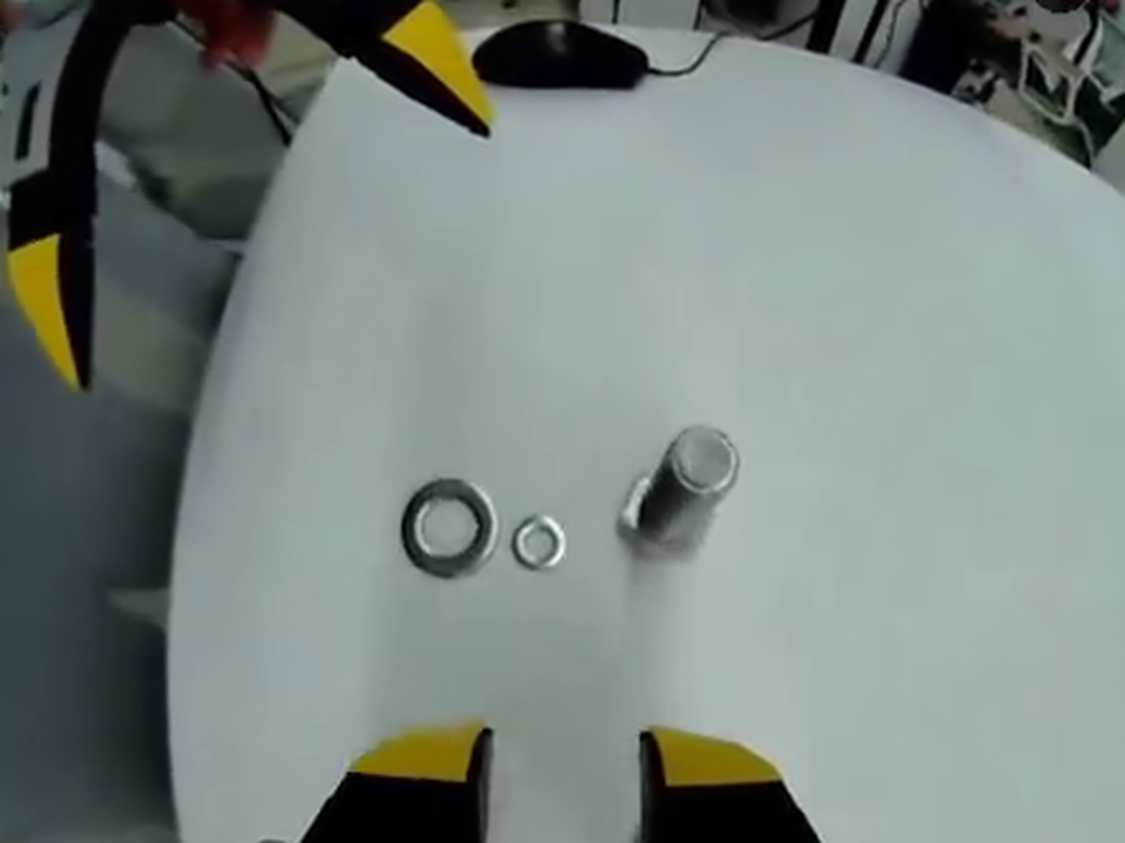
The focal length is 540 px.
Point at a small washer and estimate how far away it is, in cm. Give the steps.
Pixel: (448, 488)
Endpoints: (449, 478), (449, 577)
Size in the image = 577 - 478 = 99 px
Real size ~ 3.7 cm
Depth = focal length * real size / size in the image = 540 * 3.7 / 99 = 20.2 cm
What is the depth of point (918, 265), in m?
0.222
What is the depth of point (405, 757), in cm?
8.8
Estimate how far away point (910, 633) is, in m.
0.174
